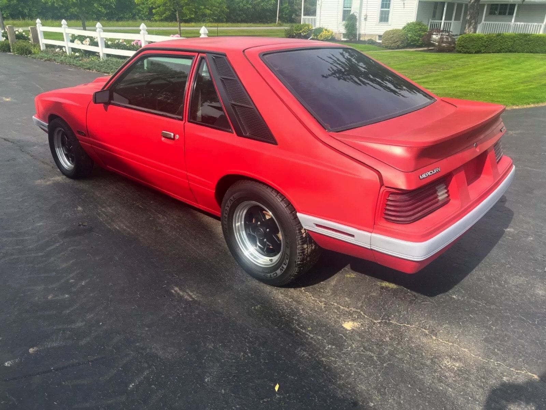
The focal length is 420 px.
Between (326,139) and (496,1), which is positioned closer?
(326,139)

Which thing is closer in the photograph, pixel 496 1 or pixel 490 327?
pixel 490 327

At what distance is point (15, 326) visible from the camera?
2.80 meters

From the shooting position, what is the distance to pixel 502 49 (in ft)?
68.4

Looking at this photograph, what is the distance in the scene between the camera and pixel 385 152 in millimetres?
2445

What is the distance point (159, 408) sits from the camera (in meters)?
2.22

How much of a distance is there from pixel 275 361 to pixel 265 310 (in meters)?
0.50

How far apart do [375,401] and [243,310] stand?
1084 mm

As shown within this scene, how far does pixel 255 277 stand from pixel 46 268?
1.72 metres

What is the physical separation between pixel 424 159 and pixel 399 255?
0.58 m

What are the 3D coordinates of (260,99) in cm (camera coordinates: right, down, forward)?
(-9, -73, 294)

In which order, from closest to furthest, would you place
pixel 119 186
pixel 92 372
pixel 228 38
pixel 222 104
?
pixel 92 372 < pixel 222 104 < pixel 228 38 < pixel 119 186

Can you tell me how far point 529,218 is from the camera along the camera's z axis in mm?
4266

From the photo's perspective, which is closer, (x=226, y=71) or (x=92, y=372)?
(x=92, y=372)

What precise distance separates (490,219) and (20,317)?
4.20 m

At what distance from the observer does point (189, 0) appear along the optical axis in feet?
66.6

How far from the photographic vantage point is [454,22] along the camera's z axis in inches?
1110

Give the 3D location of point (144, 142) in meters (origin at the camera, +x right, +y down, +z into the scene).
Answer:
(-1.18, -0.57, 3.88)

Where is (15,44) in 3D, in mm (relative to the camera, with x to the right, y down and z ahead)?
(-12177, -7561, 20016)

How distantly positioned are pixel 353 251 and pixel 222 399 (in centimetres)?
116

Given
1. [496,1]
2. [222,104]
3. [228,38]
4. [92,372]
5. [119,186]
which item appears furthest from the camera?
[496,1]

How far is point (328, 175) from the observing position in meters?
2.59

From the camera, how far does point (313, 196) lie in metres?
2.69
